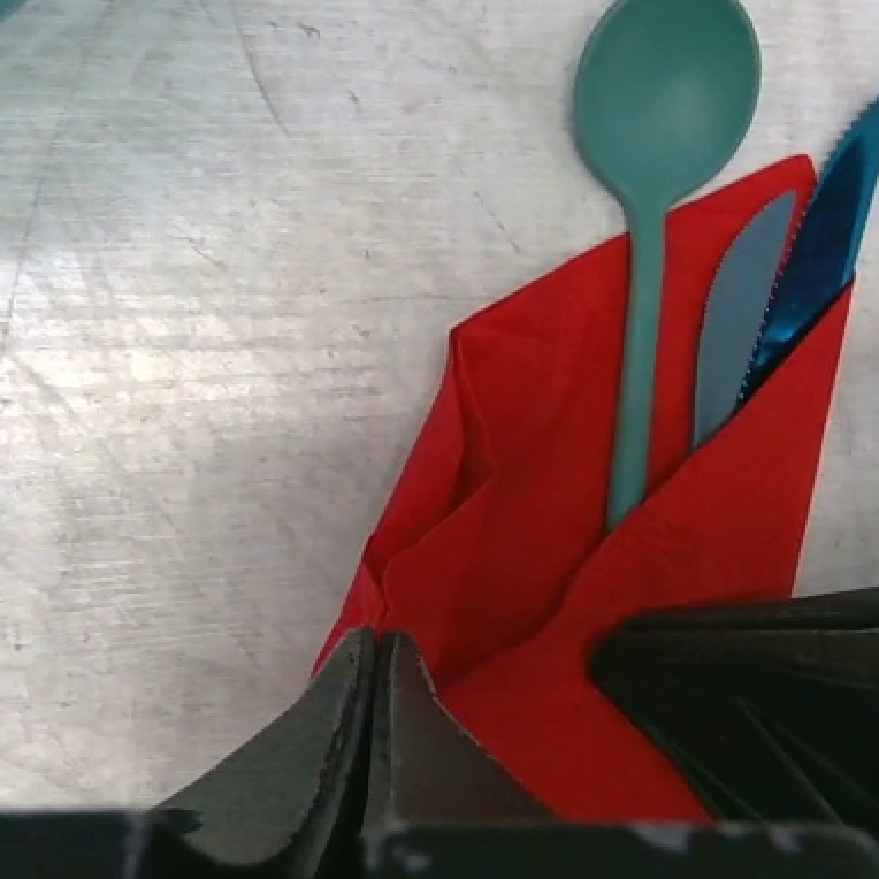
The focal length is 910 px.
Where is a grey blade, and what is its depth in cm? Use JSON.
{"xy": [746, 274], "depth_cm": 21.3}
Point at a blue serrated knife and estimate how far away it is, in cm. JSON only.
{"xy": [827, 245], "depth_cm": 21.5}
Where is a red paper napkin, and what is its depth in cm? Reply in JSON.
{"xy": [491, 558], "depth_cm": 20.9}
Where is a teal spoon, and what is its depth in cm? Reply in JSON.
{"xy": [668, 63], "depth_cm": 19.9}
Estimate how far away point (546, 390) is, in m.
0.207
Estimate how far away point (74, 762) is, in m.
0.205
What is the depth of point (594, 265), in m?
0.208
